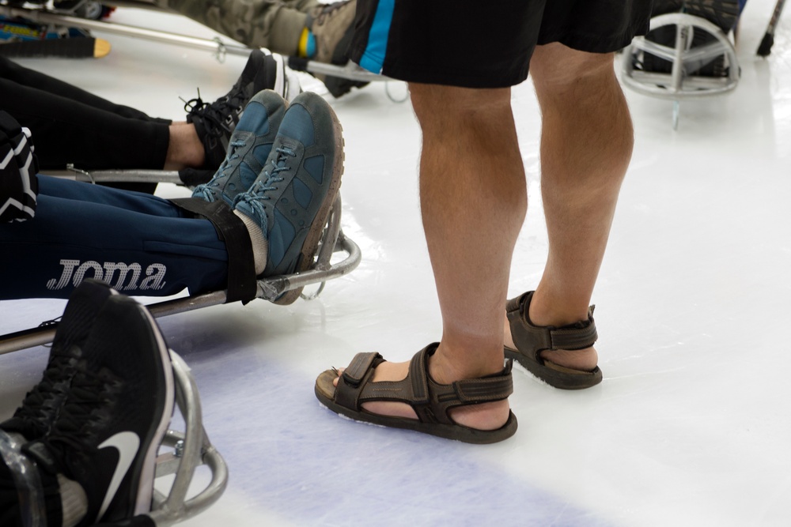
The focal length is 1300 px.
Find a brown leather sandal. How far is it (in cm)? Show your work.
Location: (416, 397)
Edges: (316, 383), (512, 413)
Size in pixels = √((512 − 316)² + (413 − 383)²) = 198 px
True size ≈ 24.6 cm
Depth = focal length × true size ÷ size in pixels = 1300 × 24.6 ÷ 198 = 161.5 cm
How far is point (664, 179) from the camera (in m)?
2.486
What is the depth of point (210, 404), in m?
1.669
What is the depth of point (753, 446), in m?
1.601
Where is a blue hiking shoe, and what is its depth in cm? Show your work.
Location: (297, 186)
Edges: (275, 302), (316, 95)
Size in pixels = √((316 − 275)² + (302 − 95)²) = 211 px
True size ≈ 29.1 cm
Depth = focal length × true size ÷ size in pixels = 1300 × 29.1 ÷ 211 = 179.3 cm
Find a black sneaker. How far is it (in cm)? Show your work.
Location: (232, 105)
Edges: (205, 167), (271, 56)
Size in pixels = √((271 − 205)² + (167 − 56)²) = 129 px
True size ≈ 21.2 cm
Depth = focal length × true size ÷ size in pixels = 1300 × 21.2 ÷ 129 = 213.6 cm
